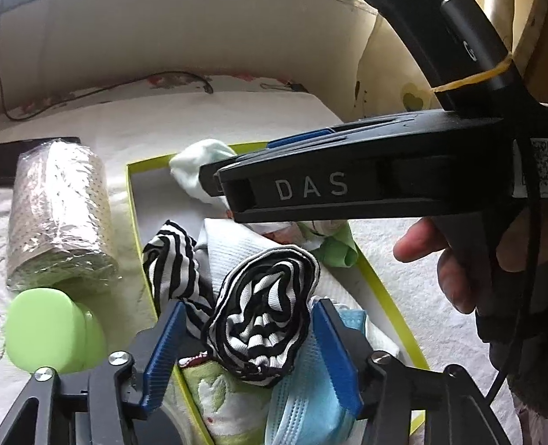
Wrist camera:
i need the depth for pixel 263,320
~4.7 inches
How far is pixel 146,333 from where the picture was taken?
~3.4 inches
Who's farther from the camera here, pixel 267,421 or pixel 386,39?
Pixel 386,39
